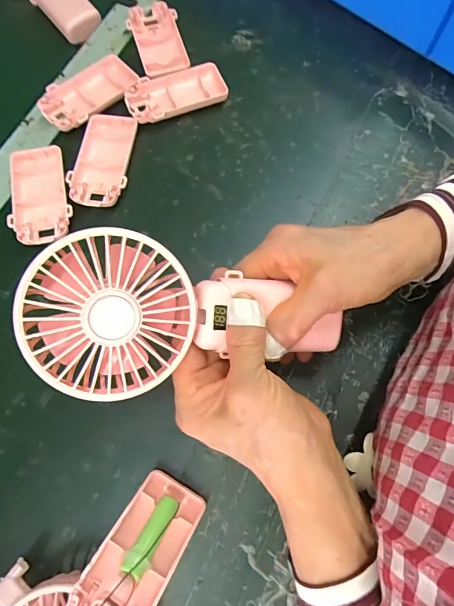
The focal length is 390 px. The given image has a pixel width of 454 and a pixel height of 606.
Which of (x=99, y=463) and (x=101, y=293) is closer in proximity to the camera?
(x=101, y=293)

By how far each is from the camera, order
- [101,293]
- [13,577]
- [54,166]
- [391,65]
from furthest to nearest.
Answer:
1. [391,65]
2. [54,166]
3. [13,577]
4. [101,293]

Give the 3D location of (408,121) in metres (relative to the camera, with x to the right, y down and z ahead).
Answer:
(0.177, -0.177, 0.380)

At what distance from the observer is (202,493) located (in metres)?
0.282

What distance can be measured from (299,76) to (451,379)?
0.346 m

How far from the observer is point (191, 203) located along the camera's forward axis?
35.7 cm

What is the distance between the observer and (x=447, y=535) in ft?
0.503

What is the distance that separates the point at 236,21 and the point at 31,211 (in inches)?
11.97

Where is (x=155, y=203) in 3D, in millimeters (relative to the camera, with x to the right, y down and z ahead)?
(-65, -91, 356)

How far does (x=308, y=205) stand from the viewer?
13.90 inches

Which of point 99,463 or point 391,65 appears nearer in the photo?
point 99,463

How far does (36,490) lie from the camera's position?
284 millimetres

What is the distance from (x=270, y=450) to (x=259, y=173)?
25.9 centimetres

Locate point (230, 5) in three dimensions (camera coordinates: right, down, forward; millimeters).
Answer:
(4, -335, 439)

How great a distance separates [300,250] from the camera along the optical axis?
226 millimetres

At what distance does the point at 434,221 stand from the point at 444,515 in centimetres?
15.4

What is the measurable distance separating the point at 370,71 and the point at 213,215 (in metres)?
0.231

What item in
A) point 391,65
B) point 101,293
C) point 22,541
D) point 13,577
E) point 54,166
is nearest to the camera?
point 101,293

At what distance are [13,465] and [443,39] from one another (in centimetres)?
53.0

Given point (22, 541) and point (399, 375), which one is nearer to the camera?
point (399, 375)

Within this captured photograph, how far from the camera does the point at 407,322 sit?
0.320 metres

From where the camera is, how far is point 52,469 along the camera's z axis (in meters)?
0.289

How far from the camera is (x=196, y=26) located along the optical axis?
1.370 ft
